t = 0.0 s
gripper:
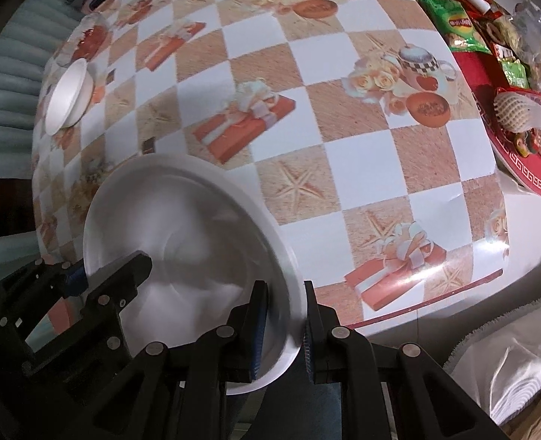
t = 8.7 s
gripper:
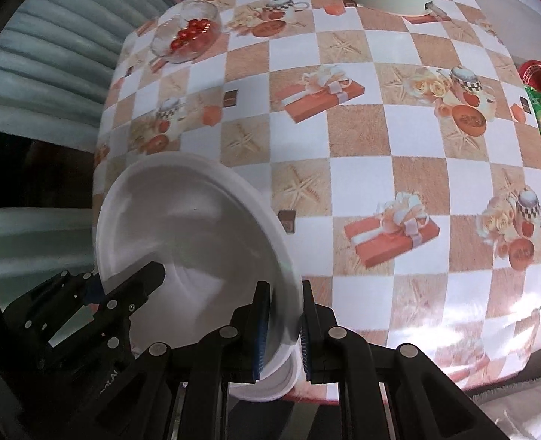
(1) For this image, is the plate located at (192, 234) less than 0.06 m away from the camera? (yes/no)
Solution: No
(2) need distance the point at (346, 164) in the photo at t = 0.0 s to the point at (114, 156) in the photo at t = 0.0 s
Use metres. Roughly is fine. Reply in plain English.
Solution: roughly 0.26 m
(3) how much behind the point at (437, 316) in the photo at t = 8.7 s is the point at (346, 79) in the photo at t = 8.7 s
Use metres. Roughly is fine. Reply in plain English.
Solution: Roughly 0.03 m.
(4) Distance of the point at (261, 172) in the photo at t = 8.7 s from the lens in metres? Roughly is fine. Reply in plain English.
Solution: Roughly 0.24 m.
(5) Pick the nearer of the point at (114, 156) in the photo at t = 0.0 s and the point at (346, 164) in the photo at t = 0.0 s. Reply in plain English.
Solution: That would be the point at (346, 164) in the photo at t = 0.0 s.
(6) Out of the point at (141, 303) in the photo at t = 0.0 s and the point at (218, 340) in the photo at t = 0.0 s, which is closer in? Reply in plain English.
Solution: Should be the point at (218, 340) in the photo at t = 0.0 s.
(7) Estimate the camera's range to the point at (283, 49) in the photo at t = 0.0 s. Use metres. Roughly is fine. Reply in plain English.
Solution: Roughly 0.18 m.
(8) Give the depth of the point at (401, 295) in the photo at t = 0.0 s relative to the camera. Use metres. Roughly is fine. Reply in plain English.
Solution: It's 0.18 m away.
